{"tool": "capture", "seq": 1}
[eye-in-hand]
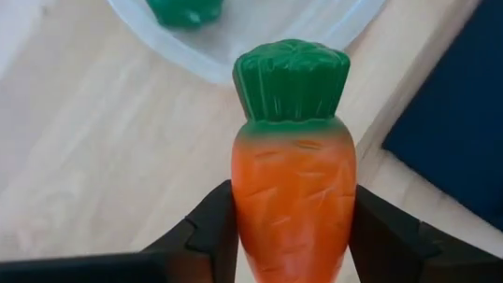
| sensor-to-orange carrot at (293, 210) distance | 8 cm |
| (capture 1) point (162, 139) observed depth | 22 cm |
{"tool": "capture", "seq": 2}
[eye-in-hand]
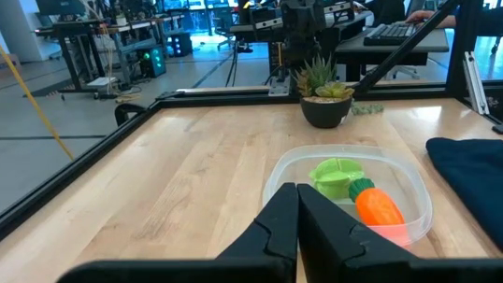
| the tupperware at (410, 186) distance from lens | 34 cm |
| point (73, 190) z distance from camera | 46 cm |
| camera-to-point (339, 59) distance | 106 cm |
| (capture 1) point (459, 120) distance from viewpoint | 19 cm |
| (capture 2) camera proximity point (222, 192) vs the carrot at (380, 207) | The carrot at (380, 207) |
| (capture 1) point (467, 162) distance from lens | 19 cm |
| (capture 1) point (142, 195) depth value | 22 cm |
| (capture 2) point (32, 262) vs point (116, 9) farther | Point (116, 9) |
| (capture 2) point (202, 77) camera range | 435 cm |
